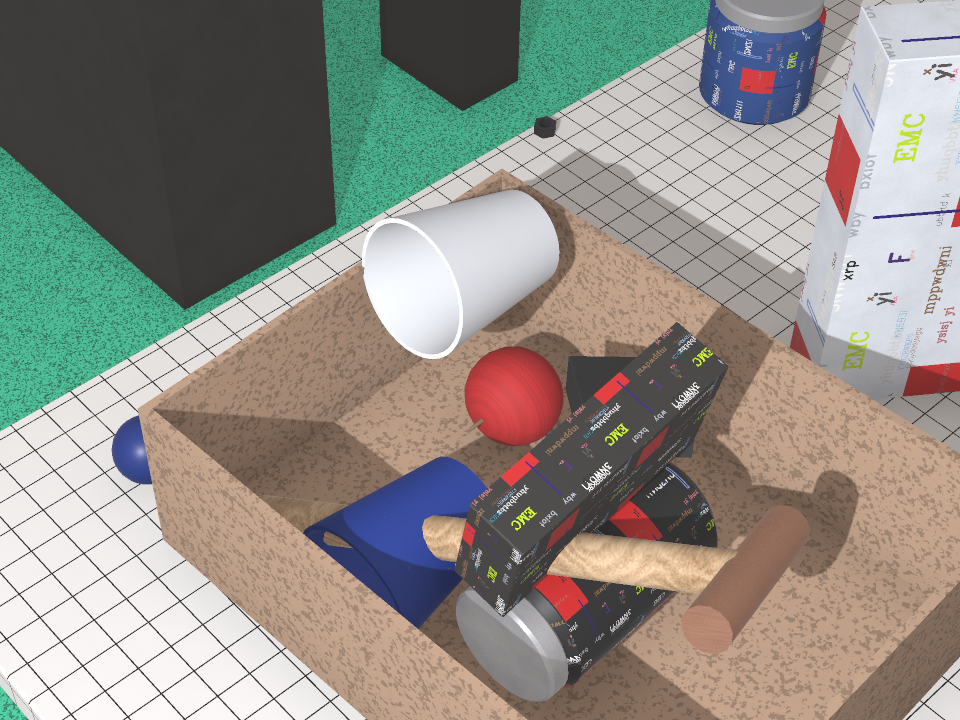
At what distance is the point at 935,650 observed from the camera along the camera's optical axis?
0.924 m

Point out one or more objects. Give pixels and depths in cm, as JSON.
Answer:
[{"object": "box", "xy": [587, 467], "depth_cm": 85.8}, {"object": "nut", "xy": [545, 127], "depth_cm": 132.9}]

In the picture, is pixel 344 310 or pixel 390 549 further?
pixel 344 310

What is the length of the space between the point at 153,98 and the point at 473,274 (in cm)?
121.5

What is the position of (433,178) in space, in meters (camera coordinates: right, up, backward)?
(-0.071, 0.277, -2.573)

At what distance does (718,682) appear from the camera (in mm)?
970

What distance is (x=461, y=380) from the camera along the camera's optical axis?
113.3cm

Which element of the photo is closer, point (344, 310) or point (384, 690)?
point (384, 690)

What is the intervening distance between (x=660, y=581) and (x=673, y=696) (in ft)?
0.395

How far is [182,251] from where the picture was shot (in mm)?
2290

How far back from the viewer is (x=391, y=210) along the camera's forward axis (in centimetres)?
125.7

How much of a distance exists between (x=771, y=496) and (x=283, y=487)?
1.014 feet

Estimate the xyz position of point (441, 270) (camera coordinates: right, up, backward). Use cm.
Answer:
(-2.4, 5.7, -106.8)

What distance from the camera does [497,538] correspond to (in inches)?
33.11

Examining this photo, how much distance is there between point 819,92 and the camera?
1365mm

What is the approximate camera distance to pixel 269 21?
216.4 cm

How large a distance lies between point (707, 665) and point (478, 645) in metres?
0.136

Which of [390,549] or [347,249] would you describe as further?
[347,249]
